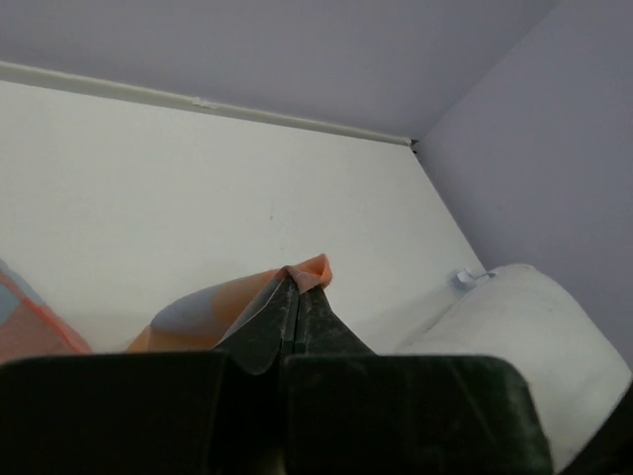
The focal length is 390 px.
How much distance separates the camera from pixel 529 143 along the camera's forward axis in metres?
0.751

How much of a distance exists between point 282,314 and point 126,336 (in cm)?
30.6

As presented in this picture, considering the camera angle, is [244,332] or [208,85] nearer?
[244,332]

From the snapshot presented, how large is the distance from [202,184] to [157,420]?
49.9 centimetres

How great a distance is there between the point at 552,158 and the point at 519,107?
0.410 ft

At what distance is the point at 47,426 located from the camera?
1.22 inches

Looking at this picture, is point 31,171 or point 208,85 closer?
point 31,171

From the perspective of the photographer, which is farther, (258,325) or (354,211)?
(354,211)

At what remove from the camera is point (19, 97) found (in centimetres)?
43.0

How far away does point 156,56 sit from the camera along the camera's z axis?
0.527m

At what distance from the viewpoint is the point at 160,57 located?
0.531 metres

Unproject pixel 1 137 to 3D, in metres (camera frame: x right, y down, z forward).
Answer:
(-0.327, -0.109, 0.394)

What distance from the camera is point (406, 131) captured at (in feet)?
2.948

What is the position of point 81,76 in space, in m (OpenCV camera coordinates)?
(-0.315, -0.220, 0.507)

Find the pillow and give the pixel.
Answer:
[524, 337]

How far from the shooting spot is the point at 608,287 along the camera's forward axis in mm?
662

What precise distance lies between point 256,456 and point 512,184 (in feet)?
2.745

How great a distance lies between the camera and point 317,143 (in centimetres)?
70.2

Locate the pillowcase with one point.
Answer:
[307, 270]
